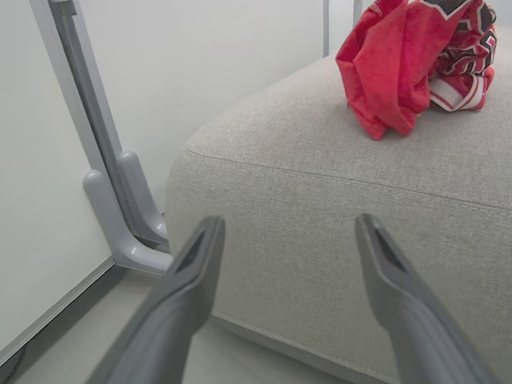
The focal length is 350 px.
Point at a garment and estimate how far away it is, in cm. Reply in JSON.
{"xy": [416, 51], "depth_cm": 29.2}
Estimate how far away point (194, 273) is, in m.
0.083
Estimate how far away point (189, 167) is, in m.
0.395
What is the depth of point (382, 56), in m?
0.298
